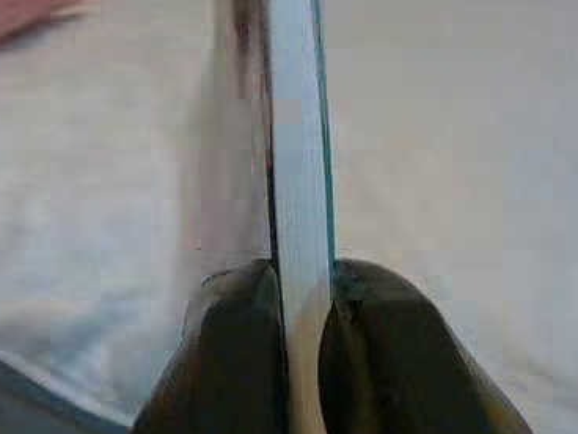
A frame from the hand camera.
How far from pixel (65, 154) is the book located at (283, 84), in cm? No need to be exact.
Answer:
46
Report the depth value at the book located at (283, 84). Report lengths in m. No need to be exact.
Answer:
0.10
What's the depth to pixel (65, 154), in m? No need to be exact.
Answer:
0.52
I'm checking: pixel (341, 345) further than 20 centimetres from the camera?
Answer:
No
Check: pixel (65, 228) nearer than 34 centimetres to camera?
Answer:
No
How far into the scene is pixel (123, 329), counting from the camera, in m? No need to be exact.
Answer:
0.40
